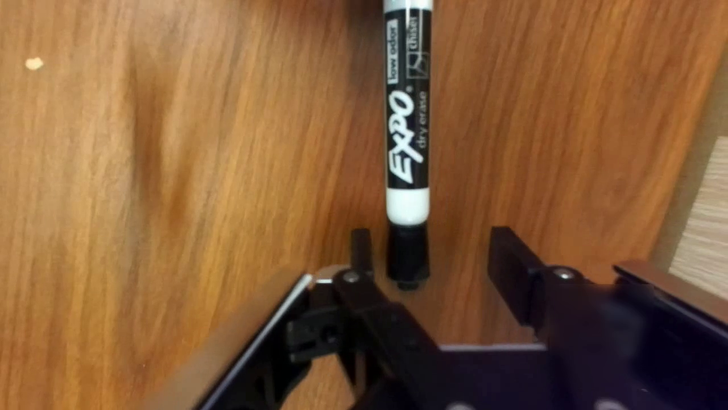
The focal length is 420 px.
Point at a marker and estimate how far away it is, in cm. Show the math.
Location: (409, 136)
Edges: (385, 145), (429, 145)
Size in pixels = 429 - 385 = 44 px
Physical size ≈ 1.5 cm
Depth = focal length · physical size / size in pixels = 420 · 1.5 / 44 = 14.3 cm
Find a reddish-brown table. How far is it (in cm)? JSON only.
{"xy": [199, 239], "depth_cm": 16.4}
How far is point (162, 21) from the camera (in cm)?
14.7
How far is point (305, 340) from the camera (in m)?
0.113
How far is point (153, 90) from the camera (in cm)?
15.2
